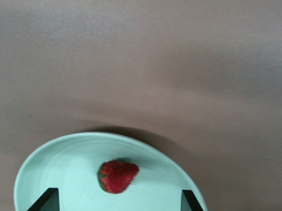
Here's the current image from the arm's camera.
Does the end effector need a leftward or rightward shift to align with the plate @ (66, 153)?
Should be left.

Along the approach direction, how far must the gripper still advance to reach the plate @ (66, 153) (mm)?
46 mm in the pointing direction.

